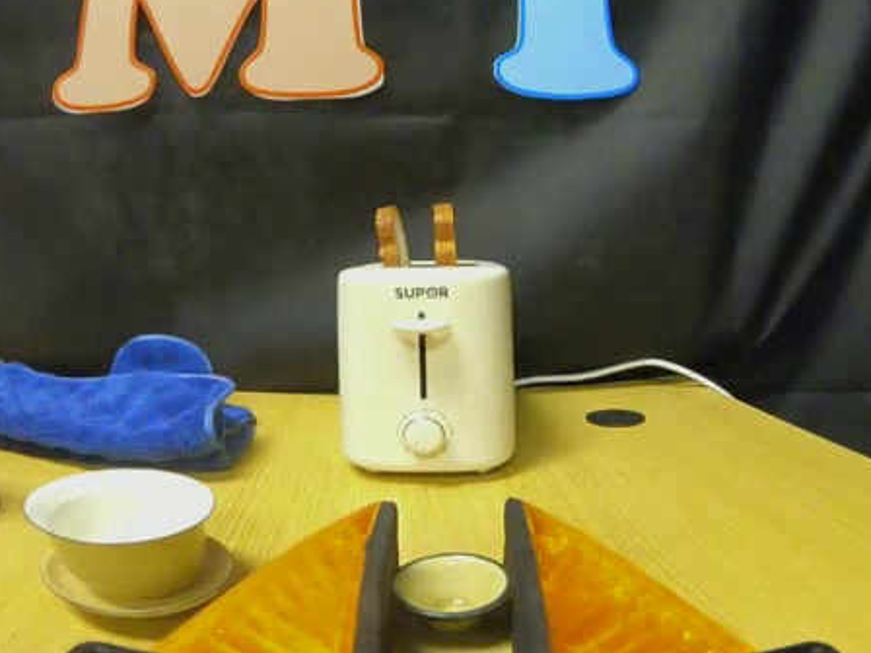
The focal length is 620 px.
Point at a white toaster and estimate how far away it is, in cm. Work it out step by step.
Pixel: (428, 395)
Edges: (339, 370), (512, 365)
Size in the image = sqrt((512 - 339)^2 + (370 - 365)^2) = 173 px
Real size: about 12.5 cm
Depth = focal length * real size / size in the image = 620 * 12.5 / 173 = 44.8 cm
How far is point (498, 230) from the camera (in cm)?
67.5
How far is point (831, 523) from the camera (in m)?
0.280
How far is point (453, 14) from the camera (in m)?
0.662
